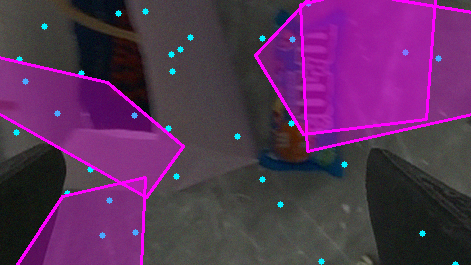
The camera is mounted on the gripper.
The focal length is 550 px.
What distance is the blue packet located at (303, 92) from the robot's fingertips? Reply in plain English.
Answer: Right now, the blue packet located at (303, 92) is 27.0 centimeters from the gripper tips.
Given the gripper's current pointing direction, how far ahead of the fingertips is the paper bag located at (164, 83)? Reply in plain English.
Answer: The remaining forward travel before the fingers are even with the paper bag located at (164, 83) is 10.6 centimeters.
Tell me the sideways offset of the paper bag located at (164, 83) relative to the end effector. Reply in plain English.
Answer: With respect to the gripper tips, the lateral displacement of the paper bag located at (164, 83) is 3.8 centimeters left.
